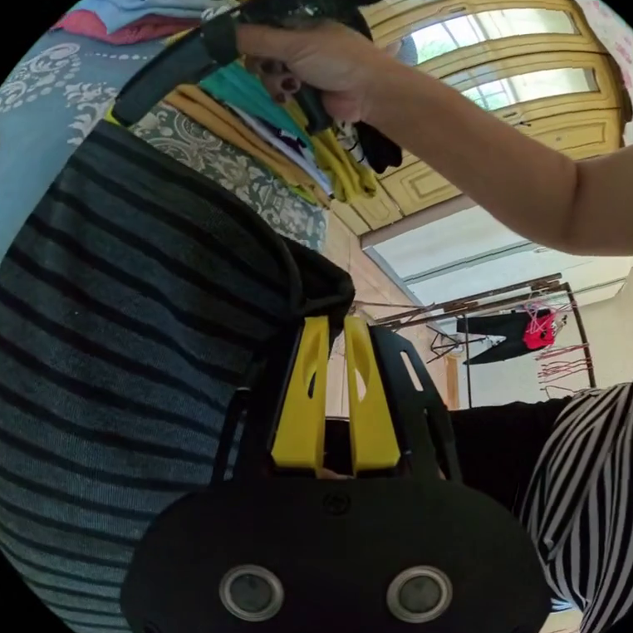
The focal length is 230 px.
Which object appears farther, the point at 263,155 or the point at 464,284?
the point at 464,284

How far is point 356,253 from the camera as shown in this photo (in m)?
1.67

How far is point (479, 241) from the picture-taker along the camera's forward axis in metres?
1.53

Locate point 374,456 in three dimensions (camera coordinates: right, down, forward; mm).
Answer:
(17, 42, 61)

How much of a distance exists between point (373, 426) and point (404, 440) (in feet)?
0.04

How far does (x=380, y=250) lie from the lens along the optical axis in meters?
1.73

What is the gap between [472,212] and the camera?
1285 millimetres

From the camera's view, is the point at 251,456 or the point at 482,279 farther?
the point at 482,279

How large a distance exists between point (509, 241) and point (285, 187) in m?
2.00

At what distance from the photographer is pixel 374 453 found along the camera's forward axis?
0.06 m

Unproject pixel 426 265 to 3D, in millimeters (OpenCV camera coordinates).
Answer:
(957, -457, 1883)

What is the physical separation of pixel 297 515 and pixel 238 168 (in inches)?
15.72

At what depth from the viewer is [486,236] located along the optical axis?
1.47 metres

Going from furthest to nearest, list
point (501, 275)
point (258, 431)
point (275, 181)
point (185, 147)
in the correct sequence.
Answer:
point (501, 275), point (275, 181), point (185, 147), point (258, 431)

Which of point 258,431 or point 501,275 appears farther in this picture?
point 501,275

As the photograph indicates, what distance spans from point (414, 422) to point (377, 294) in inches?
71.61

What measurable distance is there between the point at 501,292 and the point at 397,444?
4.960 ft

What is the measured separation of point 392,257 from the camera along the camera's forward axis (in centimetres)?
181.4

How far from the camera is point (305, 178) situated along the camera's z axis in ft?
1.21

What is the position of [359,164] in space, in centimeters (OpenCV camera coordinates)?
(6.3, -24.0, 32.0)

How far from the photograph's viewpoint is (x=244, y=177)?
0.32m

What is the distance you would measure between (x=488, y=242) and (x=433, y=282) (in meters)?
0.68

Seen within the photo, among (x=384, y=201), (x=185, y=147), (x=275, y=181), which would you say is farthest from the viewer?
(x=384, y=201)
